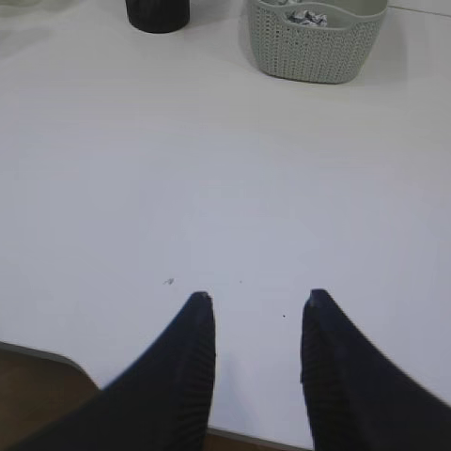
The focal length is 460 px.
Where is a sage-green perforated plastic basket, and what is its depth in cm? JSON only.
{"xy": [291, 51], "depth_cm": 50.1}
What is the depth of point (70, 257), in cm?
37.8
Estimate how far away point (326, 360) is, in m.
0.09
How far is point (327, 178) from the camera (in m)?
0.45
